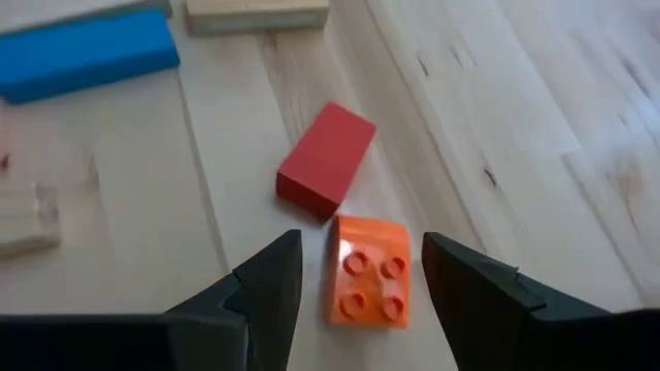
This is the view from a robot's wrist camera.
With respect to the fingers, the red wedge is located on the left.
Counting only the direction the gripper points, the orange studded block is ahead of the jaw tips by two centimetres.
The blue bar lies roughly fifteen centimetres from the fingertips.
